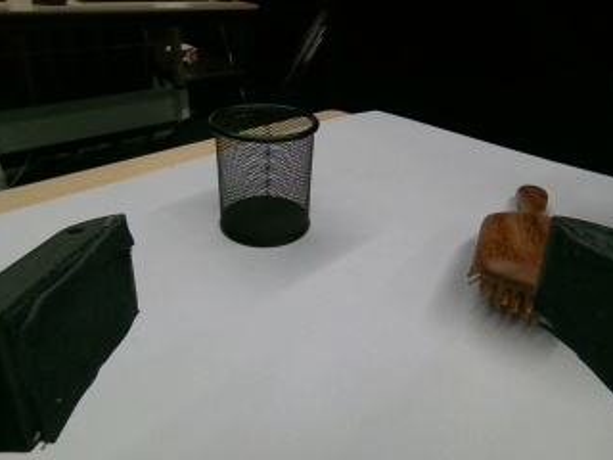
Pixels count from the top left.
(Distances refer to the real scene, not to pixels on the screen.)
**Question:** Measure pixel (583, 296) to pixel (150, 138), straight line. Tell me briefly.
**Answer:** My estimate is 2271 millimeters.

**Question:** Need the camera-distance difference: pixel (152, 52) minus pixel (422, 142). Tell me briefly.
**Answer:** That's about 1336 millimeters.

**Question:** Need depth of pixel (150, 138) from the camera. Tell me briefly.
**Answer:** It's roughly 2130 millimeters from the lens.

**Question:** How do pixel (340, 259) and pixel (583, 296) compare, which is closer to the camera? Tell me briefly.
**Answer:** Pixel (583, 296), by the look of it.

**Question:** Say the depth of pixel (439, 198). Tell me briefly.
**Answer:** Its depth is about 454 millimeters.

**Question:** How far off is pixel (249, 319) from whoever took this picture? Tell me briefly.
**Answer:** Looks like 286 millimeters.

